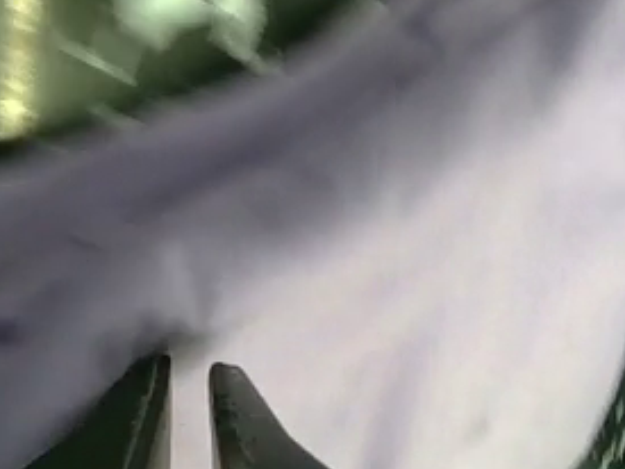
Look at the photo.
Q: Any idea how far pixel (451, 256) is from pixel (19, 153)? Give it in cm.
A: about 11.2 cm
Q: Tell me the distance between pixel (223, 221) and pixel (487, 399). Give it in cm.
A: about 12.7 cm
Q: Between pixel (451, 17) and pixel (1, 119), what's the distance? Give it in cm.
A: about 10.6 cm
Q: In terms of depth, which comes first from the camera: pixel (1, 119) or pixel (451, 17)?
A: pixel (1, 119)
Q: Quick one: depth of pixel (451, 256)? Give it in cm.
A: about 21.6 cm
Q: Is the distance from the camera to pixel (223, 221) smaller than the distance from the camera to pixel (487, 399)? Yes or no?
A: yes
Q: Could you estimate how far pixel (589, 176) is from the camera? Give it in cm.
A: about 24.3 cm
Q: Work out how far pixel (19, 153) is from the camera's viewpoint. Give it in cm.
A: about 14.0 cm
